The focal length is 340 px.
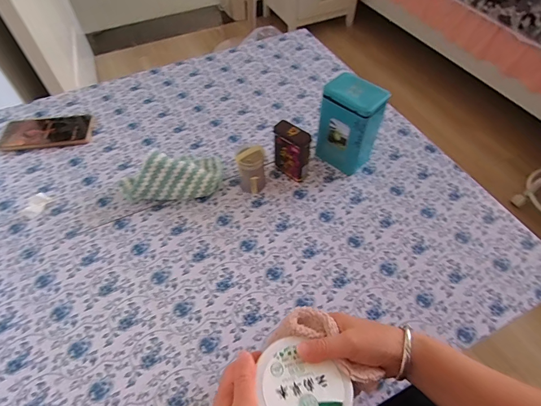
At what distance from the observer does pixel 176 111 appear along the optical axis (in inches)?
27.87

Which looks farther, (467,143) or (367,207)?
(467,143)

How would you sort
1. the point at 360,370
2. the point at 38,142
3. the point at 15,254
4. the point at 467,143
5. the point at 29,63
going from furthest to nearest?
the point at 467,143 > the point at 29,63 > the point at 38,142 > the point at 15,254 > the point at 360,370

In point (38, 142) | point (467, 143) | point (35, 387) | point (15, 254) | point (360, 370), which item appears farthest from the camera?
point (467, 143)

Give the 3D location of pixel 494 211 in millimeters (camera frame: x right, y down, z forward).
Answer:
(365, 13, 553)

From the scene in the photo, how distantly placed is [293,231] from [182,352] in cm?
23.2

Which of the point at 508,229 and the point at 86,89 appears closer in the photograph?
the point at 508,229

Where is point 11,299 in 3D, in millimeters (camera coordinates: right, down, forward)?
(-356, 133, 466)

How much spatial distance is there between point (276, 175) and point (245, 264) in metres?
0.180

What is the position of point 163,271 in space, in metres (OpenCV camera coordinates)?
(-0.155, 0.099, 0.492)

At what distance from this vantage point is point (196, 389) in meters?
0.402

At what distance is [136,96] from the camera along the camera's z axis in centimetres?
74.1

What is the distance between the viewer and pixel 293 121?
2.250ft

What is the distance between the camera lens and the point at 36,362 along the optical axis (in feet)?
1.372

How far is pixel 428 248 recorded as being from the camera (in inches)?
20.23

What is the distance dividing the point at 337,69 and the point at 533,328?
949 millimetres

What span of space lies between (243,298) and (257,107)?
0.413m

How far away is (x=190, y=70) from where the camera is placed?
80.1cm

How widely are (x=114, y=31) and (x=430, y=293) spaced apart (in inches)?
98.07

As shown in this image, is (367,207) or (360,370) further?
(367,207)

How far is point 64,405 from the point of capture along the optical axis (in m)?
0.391

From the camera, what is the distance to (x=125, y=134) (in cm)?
66.8

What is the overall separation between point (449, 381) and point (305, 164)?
0.360 metres
